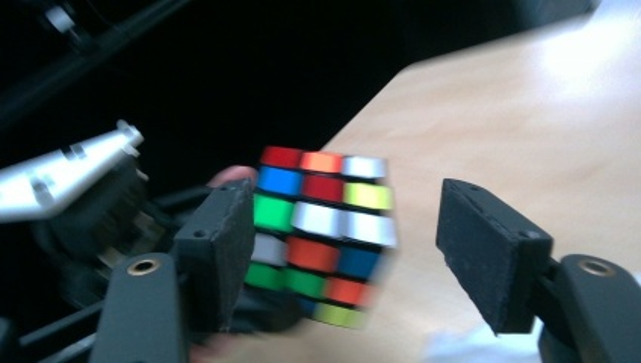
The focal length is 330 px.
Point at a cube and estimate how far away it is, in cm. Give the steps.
Location: (324, 198)
Edges: (314, 317), (333, 154)
Size in pixels = sqrt((333 - 314)**2 + (317 - 154)**2) = 164 px
Actual size ~ 7.3 cm
Depth = focal length * actual size / size in pixels = 330 * 7.3 / 164 = 14.7 cm
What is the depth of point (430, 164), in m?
0.344
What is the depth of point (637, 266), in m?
0.171
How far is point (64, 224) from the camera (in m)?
0.141
